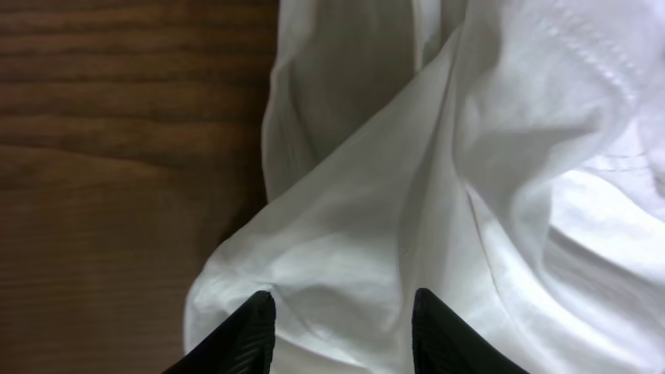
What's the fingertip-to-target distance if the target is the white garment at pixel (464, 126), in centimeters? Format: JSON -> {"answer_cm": 8.3}
